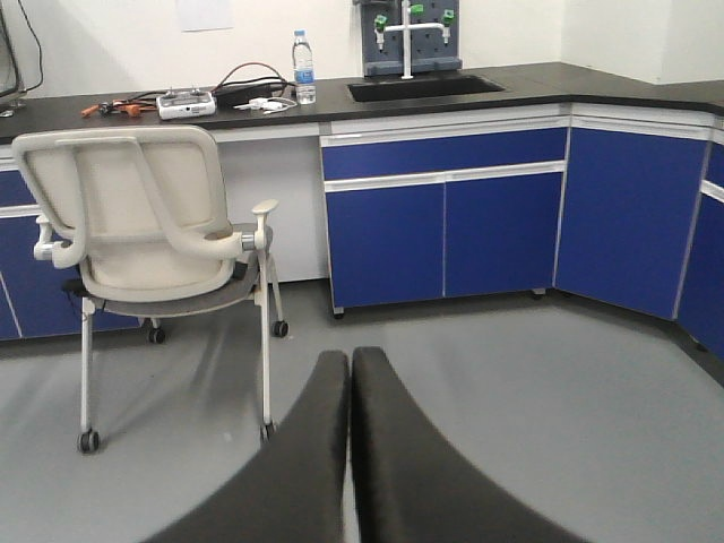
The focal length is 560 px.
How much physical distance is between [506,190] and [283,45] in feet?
3.423

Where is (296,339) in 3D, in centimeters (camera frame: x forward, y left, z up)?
(189.7, 17.7, -32.3)

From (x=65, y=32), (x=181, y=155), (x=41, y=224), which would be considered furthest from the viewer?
(x=65, y=32)

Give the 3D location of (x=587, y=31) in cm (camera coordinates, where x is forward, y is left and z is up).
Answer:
(209.9, -88.8, 79.7)

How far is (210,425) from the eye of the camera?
153.7 cm

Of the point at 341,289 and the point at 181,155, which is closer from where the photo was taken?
the point at 181,155

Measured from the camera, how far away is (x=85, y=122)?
1.708m

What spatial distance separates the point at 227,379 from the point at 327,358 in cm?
168.5

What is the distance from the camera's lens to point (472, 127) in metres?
1.709

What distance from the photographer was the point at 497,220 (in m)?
1.848

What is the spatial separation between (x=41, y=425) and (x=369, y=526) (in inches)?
70.73

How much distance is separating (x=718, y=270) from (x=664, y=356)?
33.1 centimetres

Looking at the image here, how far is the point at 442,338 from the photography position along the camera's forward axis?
1.855m

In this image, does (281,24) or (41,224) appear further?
(281,24)

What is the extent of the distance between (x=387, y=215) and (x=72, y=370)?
113.0 cm

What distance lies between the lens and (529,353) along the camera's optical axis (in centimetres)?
175.5

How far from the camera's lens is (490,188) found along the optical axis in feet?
5.899

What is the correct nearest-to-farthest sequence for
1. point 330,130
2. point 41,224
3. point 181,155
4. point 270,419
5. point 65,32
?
1. point 181,155
2. point 41,224
3. point 270,419
4. point 330,130
5. point 65,32

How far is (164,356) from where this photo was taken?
1.854 meters

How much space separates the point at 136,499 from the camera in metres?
1.321

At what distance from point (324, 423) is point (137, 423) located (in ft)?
5.434

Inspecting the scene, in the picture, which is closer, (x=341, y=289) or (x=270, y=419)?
(x=270, y=419)

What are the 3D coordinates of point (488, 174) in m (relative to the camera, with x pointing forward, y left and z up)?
(1.779, -0.442, 0.224)
